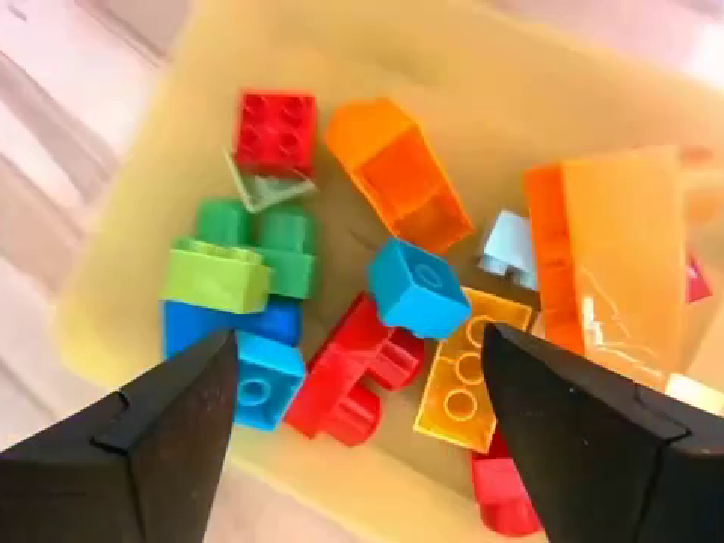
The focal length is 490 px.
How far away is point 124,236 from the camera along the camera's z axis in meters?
0.251

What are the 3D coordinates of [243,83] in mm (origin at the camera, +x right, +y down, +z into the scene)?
(-61, -96, 248)

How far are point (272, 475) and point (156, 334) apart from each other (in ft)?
0.304

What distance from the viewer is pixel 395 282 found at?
19.4 centimetres

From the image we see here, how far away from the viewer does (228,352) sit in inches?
3.67

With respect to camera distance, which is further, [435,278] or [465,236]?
[465,236]

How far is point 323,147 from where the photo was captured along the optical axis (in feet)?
0.789

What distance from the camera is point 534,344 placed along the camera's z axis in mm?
96

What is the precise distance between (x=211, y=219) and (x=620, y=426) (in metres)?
0.185

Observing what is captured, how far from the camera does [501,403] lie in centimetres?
10.1

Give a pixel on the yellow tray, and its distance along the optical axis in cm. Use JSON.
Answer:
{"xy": [115, 279], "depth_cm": 25.1}

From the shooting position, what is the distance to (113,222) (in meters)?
0.252

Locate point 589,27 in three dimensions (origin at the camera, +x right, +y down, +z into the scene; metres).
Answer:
(0.105, -0.113, 0.235)

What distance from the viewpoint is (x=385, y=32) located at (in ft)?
0.795

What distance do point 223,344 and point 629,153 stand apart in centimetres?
14.4

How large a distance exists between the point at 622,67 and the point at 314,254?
0.540ft

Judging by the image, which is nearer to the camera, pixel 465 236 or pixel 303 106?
pixel 303 106

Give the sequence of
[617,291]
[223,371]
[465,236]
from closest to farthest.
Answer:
[223,371], [617,291], [465,236]

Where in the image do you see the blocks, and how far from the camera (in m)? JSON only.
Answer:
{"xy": [426, 294], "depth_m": 0.189}
